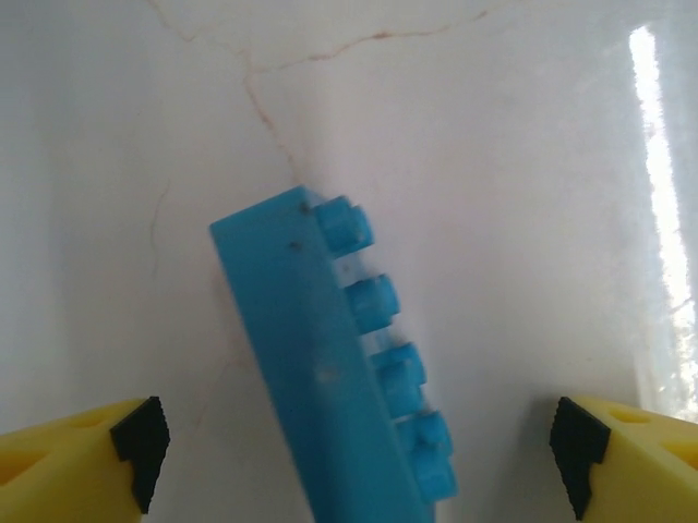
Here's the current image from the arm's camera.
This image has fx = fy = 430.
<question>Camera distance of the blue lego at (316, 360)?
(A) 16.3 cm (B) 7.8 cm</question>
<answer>(B) 7.8 cm</answer>
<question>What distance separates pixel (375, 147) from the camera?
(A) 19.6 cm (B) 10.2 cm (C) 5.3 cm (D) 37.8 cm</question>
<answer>(B) 10.2 cm</answer>
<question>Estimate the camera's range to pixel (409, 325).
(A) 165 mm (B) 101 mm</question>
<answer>(B) 101 mm</answer>
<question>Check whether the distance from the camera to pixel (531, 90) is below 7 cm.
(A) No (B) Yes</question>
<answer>(A) No</answer>
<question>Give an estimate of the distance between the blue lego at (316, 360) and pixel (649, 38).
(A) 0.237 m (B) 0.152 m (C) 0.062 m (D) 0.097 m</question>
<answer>(D) 0.097 m</answer>
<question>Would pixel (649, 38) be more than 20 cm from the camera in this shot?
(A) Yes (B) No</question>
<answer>(B) No</answer>
